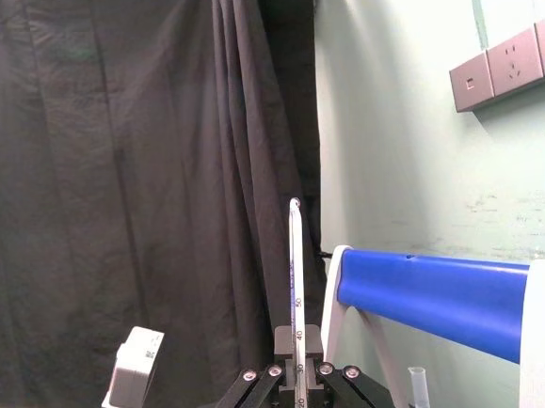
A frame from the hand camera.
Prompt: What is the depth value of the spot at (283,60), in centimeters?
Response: 118.6

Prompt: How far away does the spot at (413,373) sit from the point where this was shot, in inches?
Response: 16.7

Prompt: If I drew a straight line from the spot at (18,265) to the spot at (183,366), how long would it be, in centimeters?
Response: 58.1

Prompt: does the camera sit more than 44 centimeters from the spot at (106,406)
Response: no

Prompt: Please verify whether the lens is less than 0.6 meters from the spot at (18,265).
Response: no

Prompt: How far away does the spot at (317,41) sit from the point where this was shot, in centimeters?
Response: 125.1

